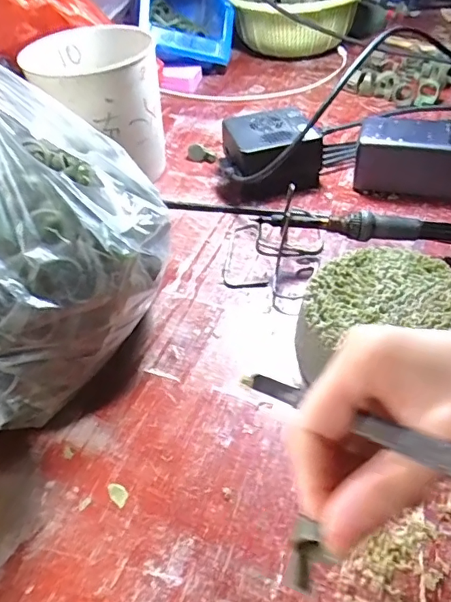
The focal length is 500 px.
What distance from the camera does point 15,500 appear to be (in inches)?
10.59

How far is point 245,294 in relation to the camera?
0.370 meters

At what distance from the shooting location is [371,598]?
0.221 metres

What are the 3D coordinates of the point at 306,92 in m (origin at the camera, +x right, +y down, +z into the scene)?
(0.102, -0.262, 0.619)

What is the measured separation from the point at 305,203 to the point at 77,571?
33.4 centimetres

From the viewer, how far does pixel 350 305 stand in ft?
0.963

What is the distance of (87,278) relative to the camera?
0.865 feet

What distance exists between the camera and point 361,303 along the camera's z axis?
0.294 m

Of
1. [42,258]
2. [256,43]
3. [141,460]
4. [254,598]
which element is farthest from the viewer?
[256,43]

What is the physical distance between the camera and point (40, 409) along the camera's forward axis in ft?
0.924

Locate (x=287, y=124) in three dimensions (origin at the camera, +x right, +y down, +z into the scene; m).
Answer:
(0.057, -0.163, 0.456)

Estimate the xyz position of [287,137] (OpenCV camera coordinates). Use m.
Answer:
(0.055, -0.146, 0.439)

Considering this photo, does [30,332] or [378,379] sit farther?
[30,332]

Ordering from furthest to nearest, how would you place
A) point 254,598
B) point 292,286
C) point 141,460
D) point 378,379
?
point 292,286
point 141,460
point 254,598
point 378,379

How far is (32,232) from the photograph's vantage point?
25.2cm

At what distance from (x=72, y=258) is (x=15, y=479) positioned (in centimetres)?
12.8

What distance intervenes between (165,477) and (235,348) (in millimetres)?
97

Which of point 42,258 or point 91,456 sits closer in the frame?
point 42,258

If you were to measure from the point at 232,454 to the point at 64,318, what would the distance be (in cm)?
11.8

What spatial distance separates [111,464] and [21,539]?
5.5 centimetres

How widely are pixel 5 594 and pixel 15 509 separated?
41 mm

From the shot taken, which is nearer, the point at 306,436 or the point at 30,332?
the point at 306,436

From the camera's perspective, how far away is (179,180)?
0.495m
